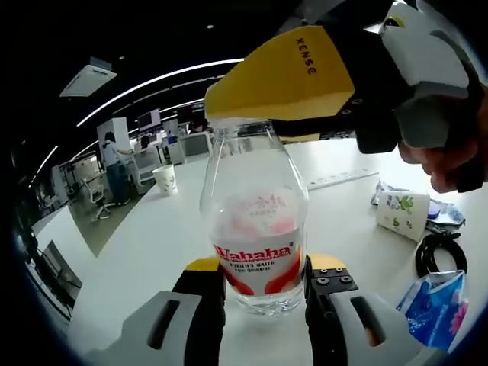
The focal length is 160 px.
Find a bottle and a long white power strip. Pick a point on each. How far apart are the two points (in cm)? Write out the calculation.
Bottle: pixel (255, 194), depth ≈ 6.5 cm
Long white power strip: pixel (332, 179), depth ≈ 37.8 cm
Gap across the image ≈ 18.9 cm
Depth gap = 37.8 - 6.5 = 31.3 cm
Distance = sqrt(gap across the image^2 + depth gap^2) = sqrt(18.9^2 + 31.3^2) = 36.6 cm
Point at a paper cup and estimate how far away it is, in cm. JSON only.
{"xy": [163, 174], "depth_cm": 40.0}
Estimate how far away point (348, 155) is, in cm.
57.9
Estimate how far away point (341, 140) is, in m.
0.91
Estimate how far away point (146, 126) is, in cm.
236.5
